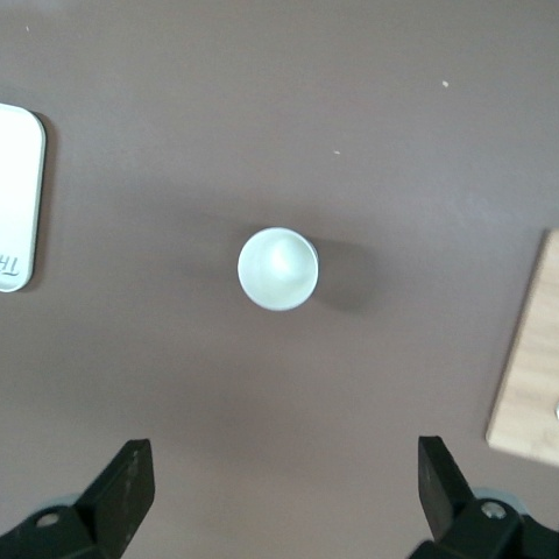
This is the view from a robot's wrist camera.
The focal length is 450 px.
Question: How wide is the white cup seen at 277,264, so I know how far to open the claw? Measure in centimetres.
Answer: My estimate is 7.6 cm.

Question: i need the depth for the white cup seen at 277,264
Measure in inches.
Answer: It's 18.1 in away.

